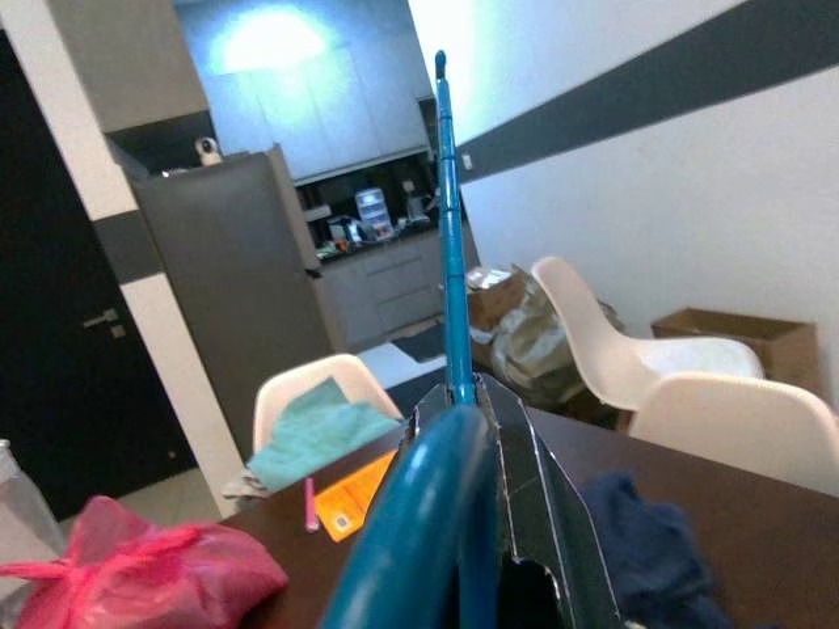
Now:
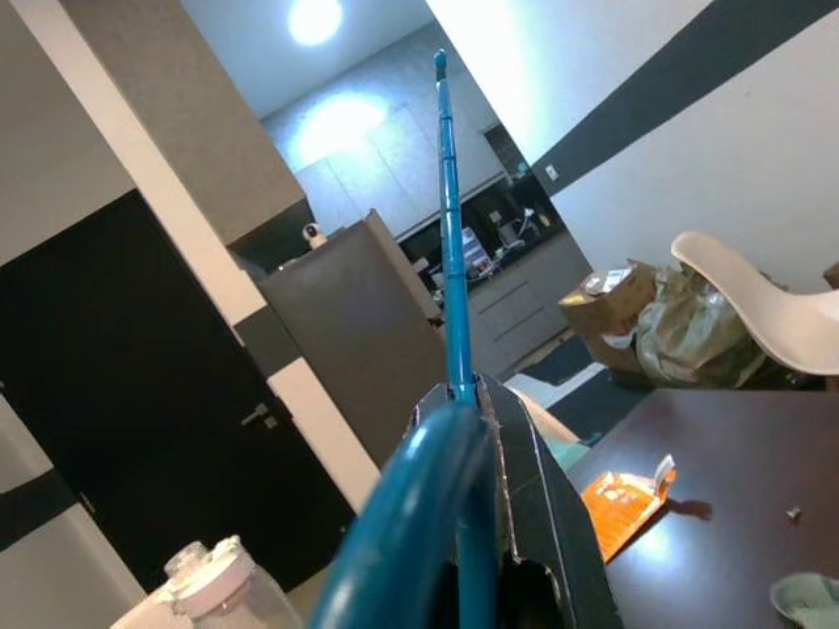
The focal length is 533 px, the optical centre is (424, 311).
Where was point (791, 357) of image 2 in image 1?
[599, 388]
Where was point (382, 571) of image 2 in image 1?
on the gripper
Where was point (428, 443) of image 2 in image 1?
on the gripper
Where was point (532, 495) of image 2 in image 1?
on the gripper
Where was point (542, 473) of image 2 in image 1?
on the gripper
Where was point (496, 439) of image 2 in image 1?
on the gripper
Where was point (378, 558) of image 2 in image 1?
on the gripper
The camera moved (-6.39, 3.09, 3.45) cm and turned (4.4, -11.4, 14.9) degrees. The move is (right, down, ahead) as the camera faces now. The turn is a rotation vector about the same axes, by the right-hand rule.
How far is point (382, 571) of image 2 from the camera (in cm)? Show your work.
Match in image 1: it moves with the camera, so can't triangulate
Depth by eye ≈ 5.6 cm
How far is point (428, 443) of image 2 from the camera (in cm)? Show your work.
Match in image 1: it moves with the camera, so can't triangulate
Depth by eye ≈ 6.1 cm
